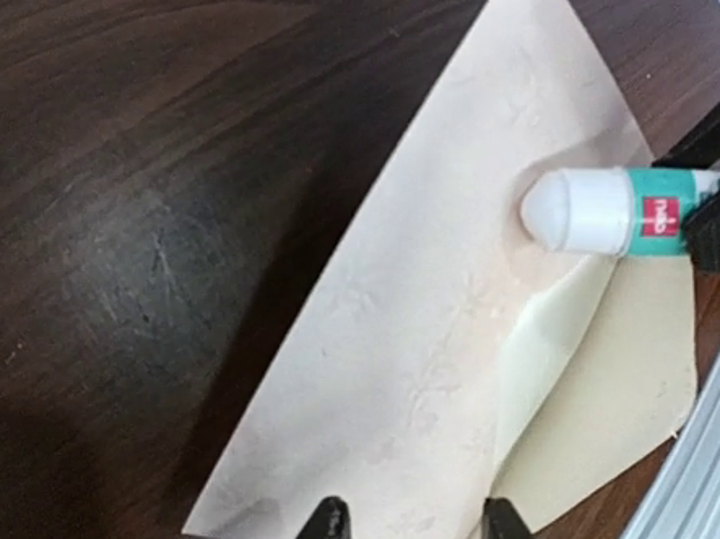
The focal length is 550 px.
Prompt: In this gripper-camera shot, is the pale beige envelope at (420, 393) positioned more than 7 cm from the fingertips, measured point to point? Write 1 for yes and 0 for no.
Response: 0

Prompt: For the pale beige envelope at (420, 393), the stationary target, which direction must the glue stick at (579, 210) be moved horizontally in the image?
Response: Left

Prompt: Toward the glue stick at (579, 210) in the image: is the pale beige envelope at (420, 393) moved up or down?
Response: Up

Prompt: Would a 3 cm advance of the gripper push its fingertips past the spot where they're even with the glue stick at (579, 210)? Write 1 for yes and 0 for no.
Response: 0

